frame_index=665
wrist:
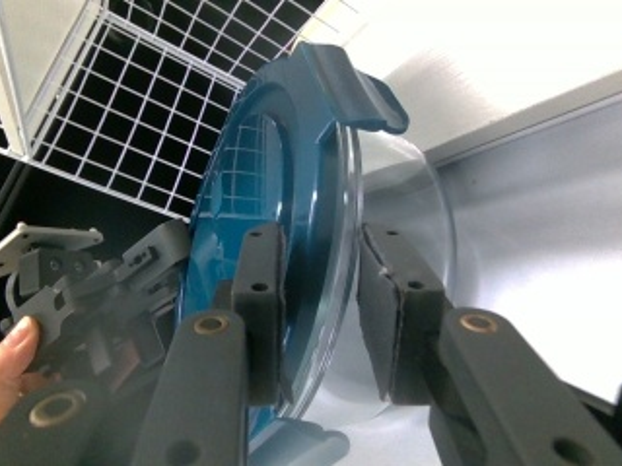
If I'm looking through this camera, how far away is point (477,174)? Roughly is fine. 6 inches
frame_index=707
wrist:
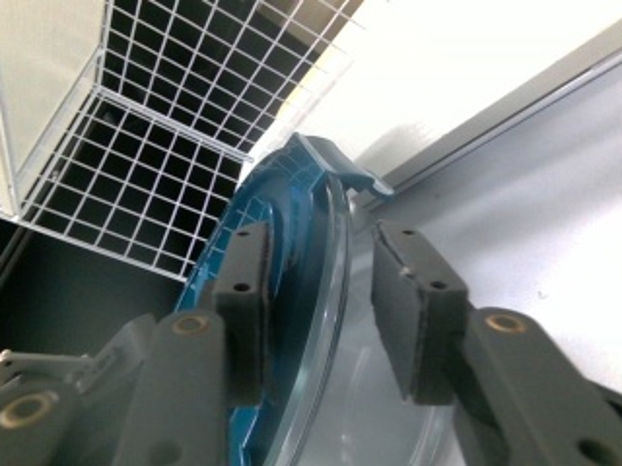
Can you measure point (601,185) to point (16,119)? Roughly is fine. 11 inches
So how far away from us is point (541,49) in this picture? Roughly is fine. 6 inches
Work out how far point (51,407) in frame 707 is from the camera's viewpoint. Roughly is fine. 2 inches
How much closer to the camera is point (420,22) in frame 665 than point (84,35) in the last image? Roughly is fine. 3 inches
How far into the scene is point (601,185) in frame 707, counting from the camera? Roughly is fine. 4 inches
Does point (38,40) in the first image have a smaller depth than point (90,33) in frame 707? Yes
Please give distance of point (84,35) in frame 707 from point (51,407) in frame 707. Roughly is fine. 13 inches
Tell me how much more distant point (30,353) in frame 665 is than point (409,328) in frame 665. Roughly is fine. 5 inches
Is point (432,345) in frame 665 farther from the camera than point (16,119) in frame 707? No
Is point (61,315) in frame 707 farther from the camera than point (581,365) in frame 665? Yes
